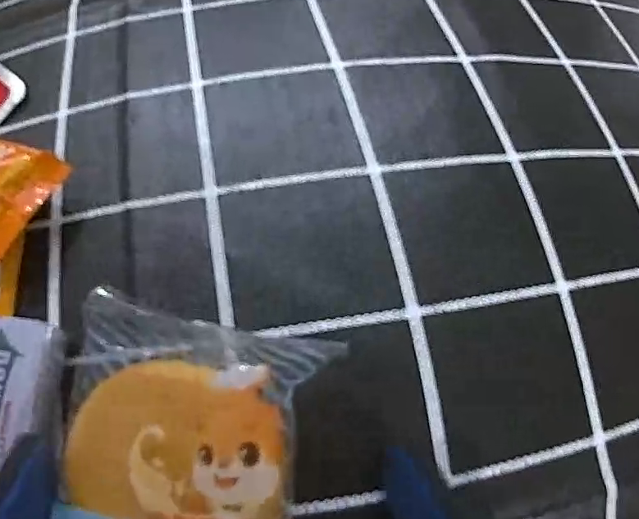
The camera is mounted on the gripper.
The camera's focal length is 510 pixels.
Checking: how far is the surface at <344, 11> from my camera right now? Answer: approximately 18.9 cm
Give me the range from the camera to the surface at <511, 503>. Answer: approximately 11.8 cm
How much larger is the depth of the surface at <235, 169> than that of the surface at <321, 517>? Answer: approximately 4.0 cm
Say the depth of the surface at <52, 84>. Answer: approximately 16.9 cm
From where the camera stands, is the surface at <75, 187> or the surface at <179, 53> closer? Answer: the surface at <75, 187>
